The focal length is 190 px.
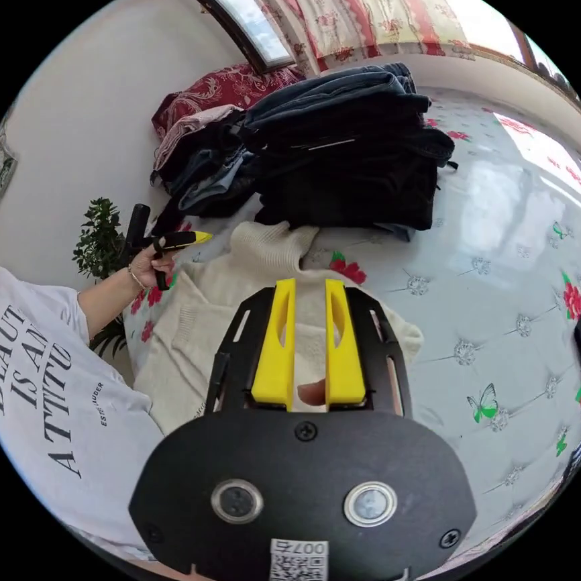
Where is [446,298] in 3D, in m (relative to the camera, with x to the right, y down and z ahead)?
(0.274, 0.016, 0.264)

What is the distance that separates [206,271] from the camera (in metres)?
0.573

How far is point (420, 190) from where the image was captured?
0.259 m

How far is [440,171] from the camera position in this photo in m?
0.371

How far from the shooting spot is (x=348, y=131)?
0.853 ft

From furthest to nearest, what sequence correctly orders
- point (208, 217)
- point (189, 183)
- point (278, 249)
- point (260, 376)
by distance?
1. point (208, 217)
2. point (189, 183)
3. point (278, 249)
4. point (260, 376)

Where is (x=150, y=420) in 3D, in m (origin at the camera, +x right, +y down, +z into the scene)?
(-0.440, 0.411, 0.410)

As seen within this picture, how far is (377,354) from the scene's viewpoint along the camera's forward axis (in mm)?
70

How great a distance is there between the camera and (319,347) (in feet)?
1.043

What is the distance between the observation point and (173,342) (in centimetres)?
49.5

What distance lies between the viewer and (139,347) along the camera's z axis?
2.100ft

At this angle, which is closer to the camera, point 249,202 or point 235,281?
point 235,281

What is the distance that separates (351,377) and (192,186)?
0.809 m

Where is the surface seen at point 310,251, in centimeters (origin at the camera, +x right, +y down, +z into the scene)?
(4.9, -9.4, 45.2)

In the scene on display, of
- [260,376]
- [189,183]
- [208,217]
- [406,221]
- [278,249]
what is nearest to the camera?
[260,376]

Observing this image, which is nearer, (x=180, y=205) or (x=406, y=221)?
(x=406, y=221)

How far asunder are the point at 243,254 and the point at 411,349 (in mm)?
418

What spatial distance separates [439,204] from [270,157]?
423 millimetres

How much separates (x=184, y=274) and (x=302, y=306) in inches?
16.34

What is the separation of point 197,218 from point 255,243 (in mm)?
706

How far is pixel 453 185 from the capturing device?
337 millimetres

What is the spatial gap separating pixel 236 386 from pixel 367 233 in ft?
1.387
